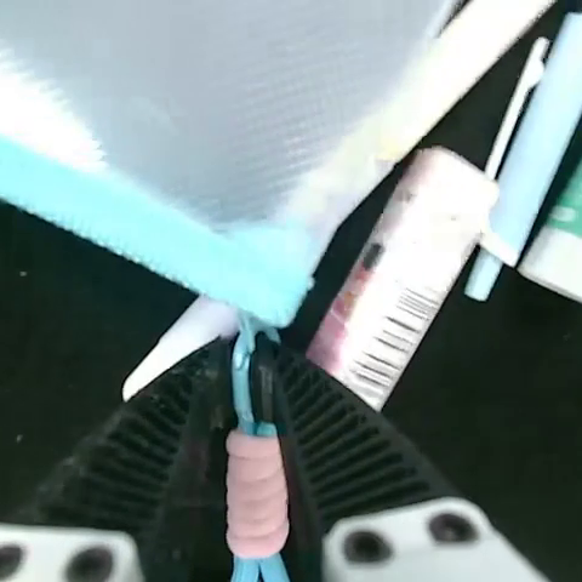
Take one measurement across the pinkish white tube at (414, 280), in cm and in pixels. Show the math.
True size ≈ 2.1 cm
Opposite edges: (360, 251), (445, 297)
Apparent size = √((445 − 360)² + (297 − 251)²) = 97 px
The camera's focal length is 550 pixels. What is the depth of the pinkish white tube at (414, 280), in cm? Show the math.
Depth = focal length × true size / apparent size = 550 × 2.1 / 97 = 11.9 cm
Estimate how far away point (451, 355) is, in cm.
14.1
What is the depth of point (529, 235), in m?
0.135
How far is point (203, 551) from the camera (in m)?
0.139
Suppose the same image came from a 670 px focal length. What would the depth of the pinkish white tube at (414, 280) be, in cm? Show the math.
Depth = focal length × true size / apparent size = 670 × 2.1 / 97 = 14.5 cm
